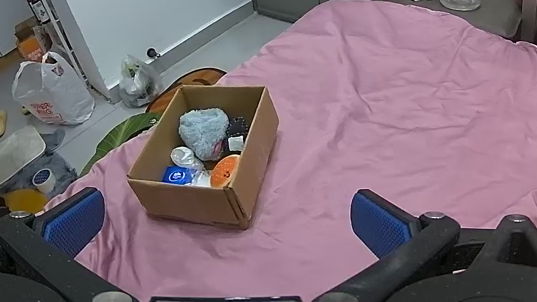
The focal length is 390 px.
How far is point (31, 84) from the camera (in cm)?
145.8
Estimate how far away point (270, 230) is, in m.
0.487
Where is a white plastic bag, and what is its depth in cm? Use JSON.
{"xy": [50, 89], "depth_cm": 144.1}
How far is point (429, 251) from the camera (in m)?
0.071
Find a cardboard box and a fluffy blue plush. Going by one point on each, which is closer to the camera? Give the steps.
Cardboard box: pixel (228, 205), depth ≈ 46.0 cm
Fluffy blue plush: pixel (202, 129), depth ≈ 57.2 cm
Compare the depths: 46.0 < 57.2
Closer: cardboard box
